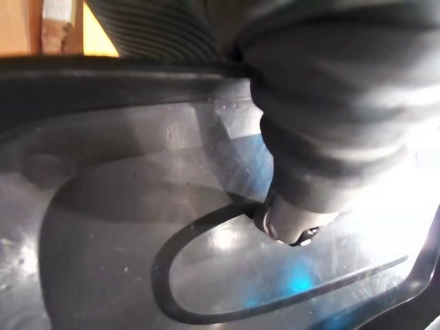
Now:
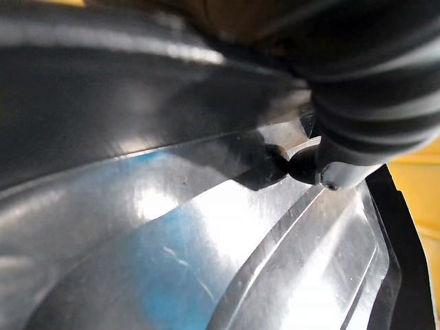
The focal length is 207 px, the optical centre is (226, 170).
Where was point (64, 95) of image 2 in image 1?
on the gripper
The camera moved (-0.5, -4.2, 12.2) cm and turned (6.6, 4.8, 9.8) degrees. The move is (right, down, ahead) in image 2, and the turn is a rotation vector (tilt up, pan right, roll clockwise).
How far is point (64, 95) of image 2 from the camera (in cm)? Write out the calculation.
Same point in image 1: it moves with the camera, so can't triangulate
Estimated depth ≈ 5.1 cm
